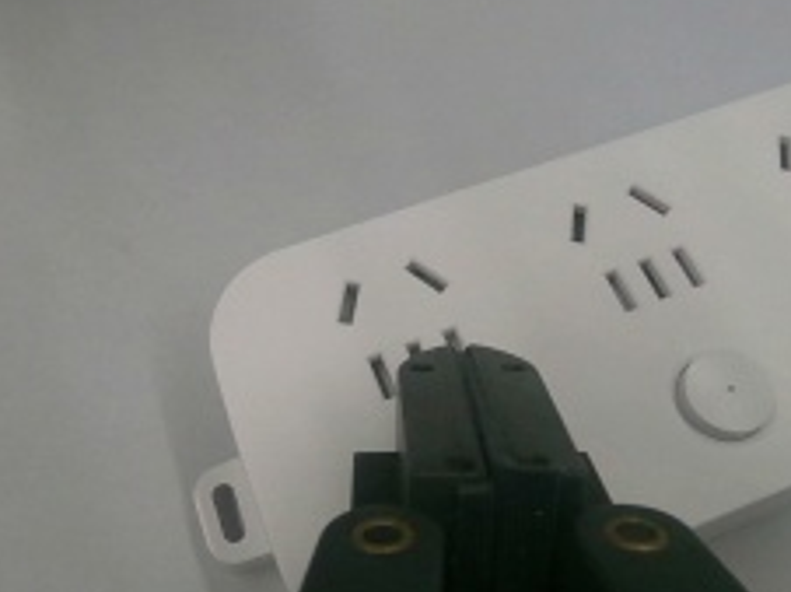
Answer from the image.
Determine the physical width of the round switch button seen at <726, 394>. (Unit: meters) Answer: Probably around 0.015 m.
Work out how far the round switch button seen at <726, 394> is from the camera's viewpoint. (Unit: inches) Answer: It's 4.6 in away.
